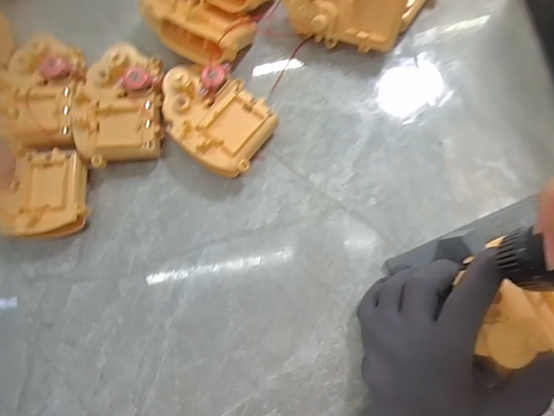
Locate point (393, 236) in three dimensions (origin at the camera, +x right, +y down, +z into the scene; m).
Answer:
(0.094, 0.023, 0.292)

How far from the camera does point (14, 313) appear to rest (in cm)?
31.9

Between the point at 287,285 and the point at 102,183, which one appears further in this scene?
the point at 102,183

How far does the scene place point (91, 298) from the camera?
12.21 inches

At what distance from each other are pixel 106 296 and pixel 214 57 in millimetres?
220

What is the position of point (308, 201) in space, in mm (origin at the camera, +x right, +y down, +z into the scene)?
(27, -6, 303)

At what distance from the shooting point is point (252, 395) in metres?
0.282

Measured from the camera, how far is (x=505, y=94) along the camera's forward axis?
301 mm

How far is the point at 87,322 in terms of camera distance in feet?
1.005

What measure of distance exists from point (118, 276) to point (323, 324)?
0.584 feet

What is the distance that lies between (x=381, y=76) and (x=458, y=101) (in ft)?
0.220

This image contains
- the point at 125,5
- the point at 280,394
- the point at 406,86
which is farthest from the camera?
the point at 125,5

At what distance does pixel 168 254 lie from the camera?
1.017 feet

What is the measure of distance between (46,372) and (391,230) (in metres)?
0.311

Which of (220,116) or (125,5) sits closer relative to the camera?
(220,116)

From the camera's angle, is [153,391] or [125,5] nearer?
[153,391]

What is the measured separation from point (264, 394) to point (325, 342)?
0.062 metres

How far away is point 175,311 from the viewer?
0.982 feet

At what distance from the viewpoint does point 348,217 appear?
29.7 centimetres

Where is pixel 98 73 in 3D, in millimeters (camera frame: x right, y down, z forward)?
(-153, -115, 306)

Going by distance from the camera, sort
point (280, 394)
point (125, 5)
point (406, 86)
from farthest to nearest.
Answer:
1. point (125, 5)
2. point (406, 86)
3. point (280, 394)

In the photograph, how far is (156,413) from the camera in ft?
0.946

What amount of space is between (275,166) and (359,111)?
8.6cm
